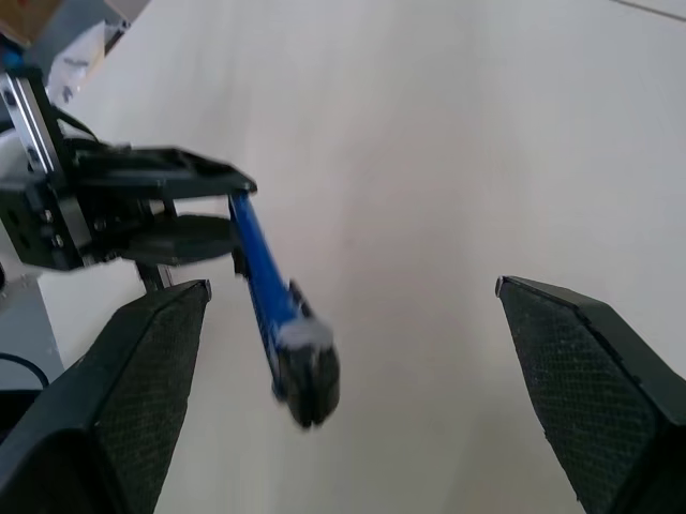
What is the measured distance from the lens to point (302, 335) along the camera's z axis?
9.9cm

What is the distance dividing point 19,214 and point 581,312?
0.19m

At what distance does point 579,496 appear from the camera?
70mm

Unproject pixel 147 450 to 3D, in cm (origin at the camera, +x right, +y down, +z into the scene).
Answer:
(-3.0, 3.1, 6.6)

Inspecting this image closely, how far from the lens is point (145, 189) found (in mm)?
156

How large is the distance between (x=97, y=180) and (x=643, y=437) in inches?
6.95

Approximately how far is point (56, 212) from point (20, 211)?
15mm

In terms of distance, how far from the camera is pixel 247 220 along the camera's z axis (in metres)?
0.15

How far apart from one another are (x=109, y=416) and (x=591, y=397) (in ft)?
0.24

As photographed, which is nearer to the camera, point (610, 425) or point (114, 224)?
point (610, 425)

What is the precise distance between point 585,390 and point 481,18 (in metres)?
0.24

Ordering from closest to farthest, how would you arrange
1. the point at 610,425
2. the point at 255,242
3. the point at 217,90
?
1. the point at 610,425
2. the point at 255,242
3. the point at 217,90

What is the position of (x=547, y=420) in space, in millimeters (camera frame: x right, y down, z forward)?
(40, 32, 80)

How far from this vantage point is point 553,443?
0.08 m

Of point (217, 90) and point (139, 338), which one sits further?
point (217, 90)

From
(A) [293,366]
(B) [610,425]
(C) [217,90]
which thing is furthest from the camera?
(C) [217,90]

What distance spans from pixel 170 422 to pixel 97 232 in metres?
0.12

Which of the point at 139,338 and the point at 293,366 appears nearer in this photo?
the point at 139,338

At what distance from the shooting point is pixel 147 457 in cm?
6.6

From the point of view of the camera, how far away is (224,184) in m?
0.16

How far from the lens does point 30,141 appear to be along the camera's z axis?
15.6 centimetres

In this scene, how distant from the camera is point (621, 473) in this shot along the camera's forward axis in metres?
0.06

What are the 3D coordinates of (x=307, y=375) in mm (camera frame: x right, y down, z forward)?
(-6, 26, 92)
